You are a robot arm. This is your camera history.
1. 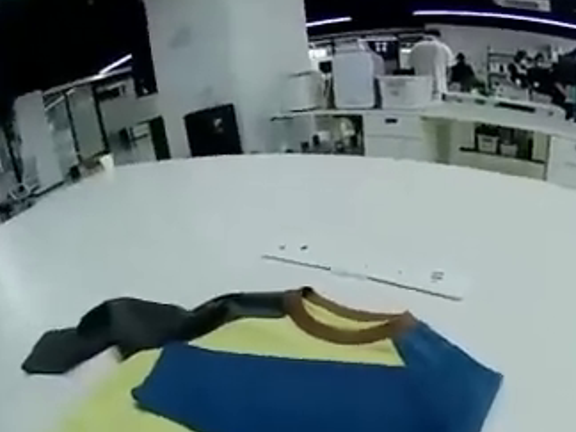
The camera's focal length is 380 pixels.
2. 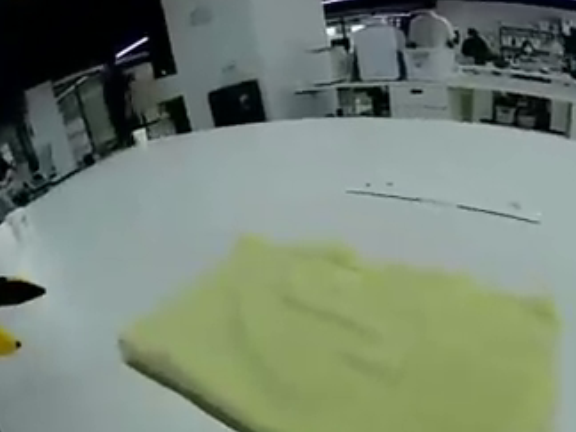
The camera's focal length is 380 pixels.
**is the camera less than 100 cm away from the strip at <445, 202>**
Yes.

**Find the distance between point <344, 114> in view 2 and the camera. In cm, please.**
309.7 cm.

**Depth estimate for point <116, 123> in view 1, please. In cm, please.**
555.3 cm.

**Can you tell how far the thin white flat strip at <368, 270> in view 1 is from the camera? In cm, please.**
46.6 cm.

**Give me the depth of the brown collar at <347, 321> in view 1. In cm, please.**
36.6 cm.

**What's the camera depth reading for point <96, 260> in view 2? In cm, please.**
58.0 cm.

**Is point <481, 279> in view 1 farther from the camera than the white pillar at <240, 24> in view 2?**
No.

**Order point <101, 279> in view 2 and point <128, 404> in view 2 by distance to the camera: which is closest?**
Point <128, 404> in view 2.

